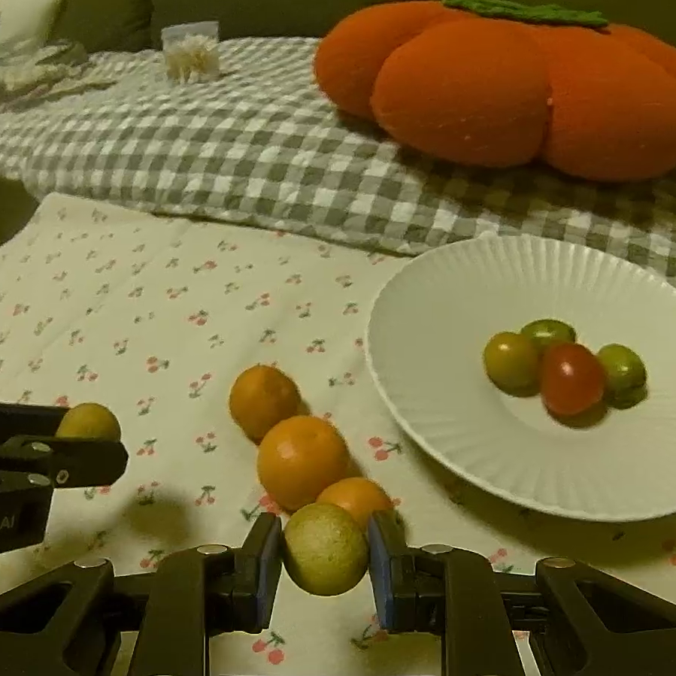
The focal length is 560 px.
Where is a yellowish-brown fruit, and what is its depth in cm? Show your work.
Pixel: (325, 544)
Edges: (326, 504), (326, 595)
Span in the image = 595 - 504 = 91 px
Physical span: about 2.2 cm
Distance from the camera = focal length * physical span / span in the image = 560 * 2.2 / 91 = 13.5 cm
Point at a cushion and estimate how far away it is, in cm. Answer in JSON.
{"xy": [3, 18], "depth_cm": 91.2}
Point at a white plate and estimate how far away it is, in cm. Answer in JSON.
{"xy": [655, 459], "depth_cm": 23.5}
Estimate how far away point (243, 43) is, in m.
0.78
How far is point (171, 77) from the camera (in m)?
0.60
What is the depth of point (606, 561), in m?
0.22
